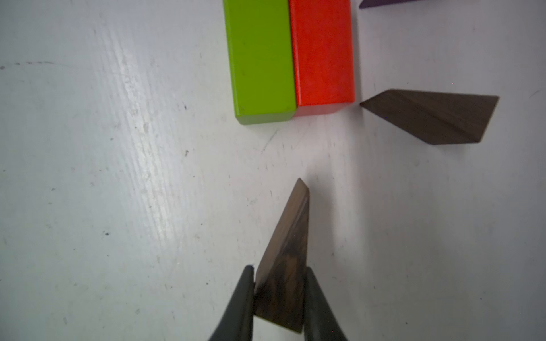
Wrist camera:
How much more distant from the viewpoint is point (412, 31) than the red block @ (322, 54)?
A. 7 cm B. 2 cm C. 1 cm D. 3 cm
D. 3 cm
How far back from the lens is point (184, 107)?
A. 18 cm B. 12 cm C. 27 cm D. 8 cm
B. 12 cm
Find the depth of point (404, 321).
A. 14 cm B. 30 cm
A. 14 cm
Estimate the true distance between the red block @ (322, 54) and point (138, 330).
A. 12 cm B. 45 cm C. 19 cm D. 29 cm
C. 19 cm
how far is it point (486, 83) to point (426, 192)
A. 9 cm B. 18 cm C. 4 cm
A. 9 cm
Report the depth value at point (486, 83).
A. 14 cm B. 7 cm
A. 14 cm
How far from the camera would you say point (138, 330) is?
A. 12 cm B. 19 cm
A. 12 cm
What's the depth to point (426, 192)?
A. 140 cm B. 65 cm C. 14 cm D. 30 cm
C. 14 cm
